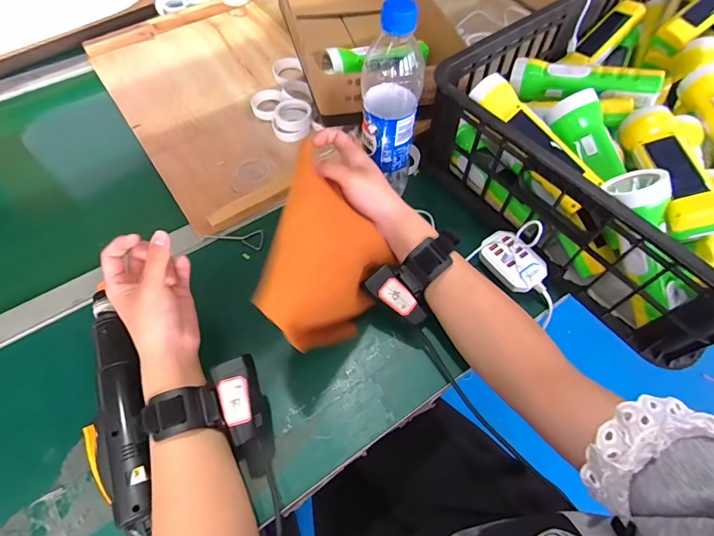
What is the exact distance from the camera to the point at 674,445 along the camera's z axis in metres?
0.26

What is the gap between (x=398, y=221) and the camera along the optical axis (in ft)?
1.30

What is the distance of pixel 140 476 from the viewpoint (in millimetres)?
328

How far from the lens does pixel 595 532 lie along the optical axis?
11.68 inches

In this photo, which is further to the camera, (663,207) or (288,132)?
(288,132)

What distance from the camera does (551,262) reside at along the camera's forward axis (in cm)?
46.8

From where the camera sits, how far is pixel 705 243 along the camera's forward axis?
39.6 cm

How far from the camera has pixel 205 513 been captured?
0.30 metres

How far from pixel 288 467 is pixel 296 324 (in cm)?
14.7

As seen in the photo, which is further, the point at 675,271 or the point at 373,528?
the point at 373,528

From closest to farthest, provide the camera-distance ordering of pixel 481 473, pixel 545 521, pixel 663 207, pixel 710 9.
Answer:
pixel 545 521 < pixel 663 207 < pixel 481 473 < pixel 710 9

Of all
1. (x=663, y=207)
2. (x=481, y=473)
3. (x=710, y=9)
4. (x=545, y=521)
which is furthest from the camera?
(x=710, y=9)

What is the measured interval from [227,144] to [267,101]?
10.2 cm

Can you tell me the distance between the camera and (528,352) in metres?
0.36

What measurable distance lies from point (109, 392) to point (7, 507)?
126 mm

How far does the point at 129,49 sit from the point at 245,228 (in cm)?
47.1

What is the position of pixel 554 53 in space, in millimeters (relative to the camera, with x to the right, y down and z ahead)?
(291, -317, 585)

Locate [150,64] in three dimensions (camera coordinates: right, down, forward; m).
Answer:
(-0.354, -0.348, 0.680)

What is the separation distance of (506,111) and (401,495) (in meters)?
0.46

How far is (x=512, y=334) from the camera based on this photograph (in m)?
0.37

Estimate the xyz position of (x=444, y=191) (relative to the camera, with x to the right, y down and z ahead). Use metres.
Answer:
(0.118, -0.104, 0.538)

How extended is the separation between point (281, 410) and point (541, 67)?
52.1 centimetres

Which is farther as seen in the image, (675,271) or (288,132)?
(288,132)
